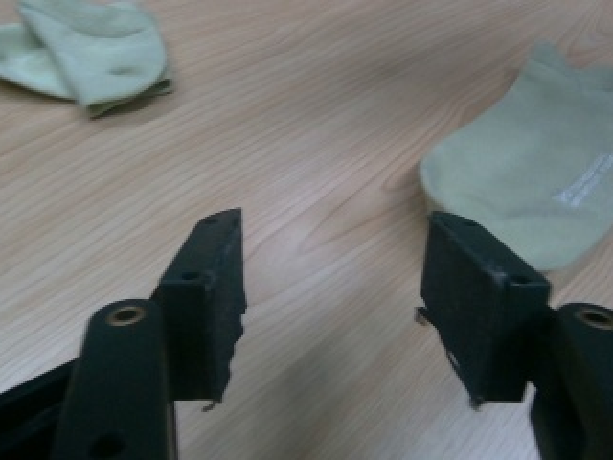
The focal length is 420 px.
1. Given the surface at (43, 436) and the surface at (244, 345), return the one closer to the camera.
The surface at (43, 436).
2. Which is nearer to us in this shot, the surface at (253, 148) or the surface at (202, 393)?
The surface at (202, 393).
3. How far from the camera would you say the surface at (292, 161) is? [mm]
187 mm.
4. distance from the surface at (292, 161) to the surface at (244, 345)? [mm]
87 mm.
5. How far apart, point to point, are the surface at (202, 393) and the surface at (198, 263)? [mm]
24 mm.
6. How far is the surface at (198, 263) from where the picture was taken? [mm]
77 mm.
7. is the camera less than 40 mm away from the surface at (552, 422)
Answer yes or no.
No.
